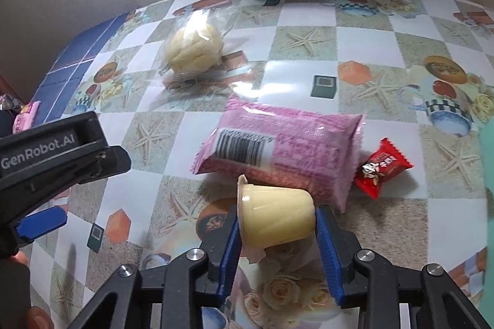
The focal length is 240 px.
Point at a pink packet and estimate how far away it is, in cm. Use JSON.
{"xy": [280, 146], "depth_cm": 13.5}
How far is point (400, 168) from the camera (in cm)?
13.7
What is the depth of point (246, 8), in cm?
28.0
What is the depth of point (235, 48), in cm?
23.6
